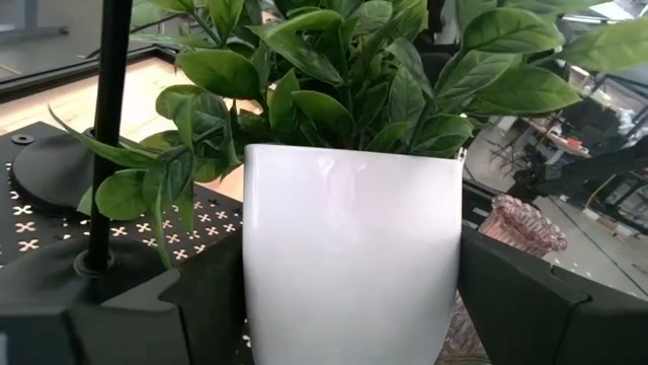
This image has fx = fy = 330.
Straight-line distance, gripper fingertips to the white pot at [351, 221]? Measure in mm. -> About 35mm
